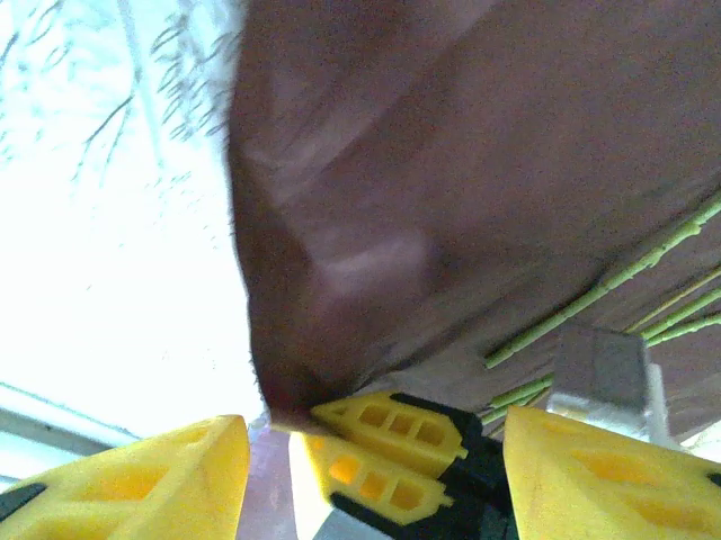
Query: Find the depth of the spot at pixel x=552, y=474. Answer in cm. A rough figure will do. Tell me briefly.
Result: Around 7 cm.
Query: Can you measure the spot at pixel x=114, y=396 to the spot at pixel x=518, y=380, in cm? A rough figure will do. Tell me briefly.
Result: 21 cm or so.
Query: Okay, the spot at pixel x=103, y=278 versus the spot at pixel x=406, y=506: which one's closer to the camera? Tell me briefly.
Result: It's the spot at pixel x=103, y=278.
Query: How far does the spot at pixel x=14, y=272 lie from the point of view of this shot, in cm? A rough figure will do. Tell me briefly.
Result: About 11 cm from the camera.
Query: Less than 40 cm from the camera: is that where the spot at pixel x=114, y=396 is? True or false?
Result: true
